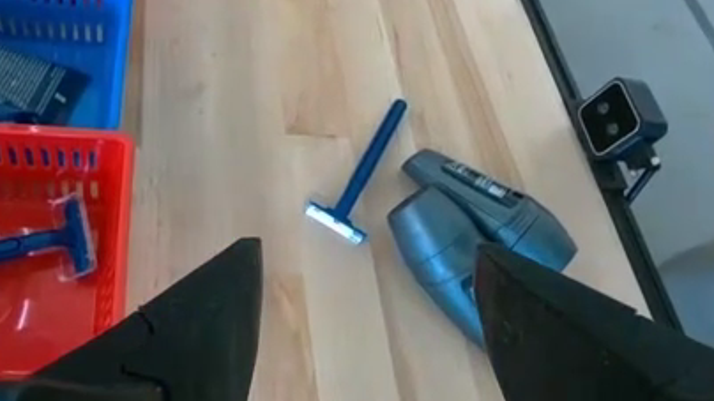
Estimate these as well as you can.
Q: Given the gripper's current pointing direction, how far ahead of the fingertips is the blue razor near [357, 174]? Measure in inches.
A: It's 9.2 inches.
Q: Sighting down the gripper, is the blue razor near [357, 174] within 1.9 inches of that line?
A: no
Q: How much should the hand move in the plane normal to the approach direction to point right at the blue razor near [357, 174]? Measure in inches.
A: The gripper should go 0.5 inches right and 2.8 inches down.
